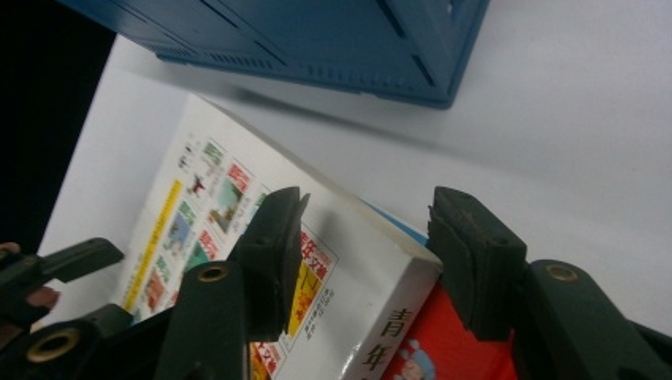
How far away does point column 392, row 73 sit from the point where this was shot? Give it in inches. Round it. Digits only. 6
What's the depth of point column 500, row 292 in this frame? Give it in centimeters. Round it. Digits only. 7
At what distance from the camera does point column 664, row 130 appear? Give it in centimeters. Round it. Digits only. 12
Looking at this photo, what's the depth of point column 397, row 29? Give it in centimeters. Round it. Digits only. 11
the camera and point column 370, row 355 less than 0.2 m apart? Yes
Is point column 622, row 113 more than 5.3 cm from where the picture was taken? Yes
